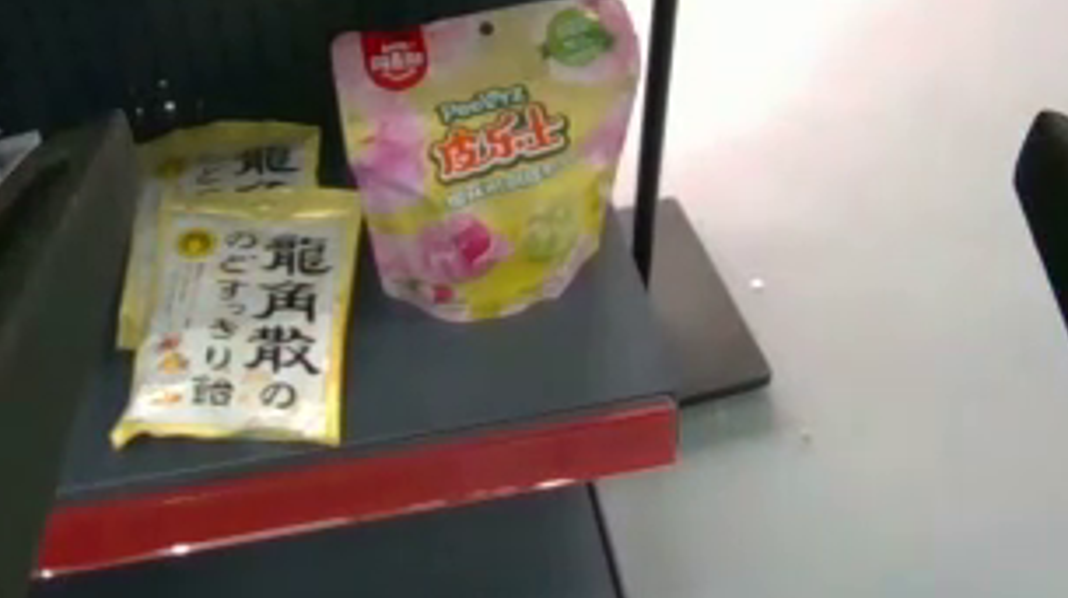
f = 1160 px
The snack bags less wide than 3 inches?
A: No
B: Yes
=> A
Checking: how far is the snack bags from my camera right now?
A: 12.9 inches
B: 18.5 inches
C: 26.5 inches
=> C
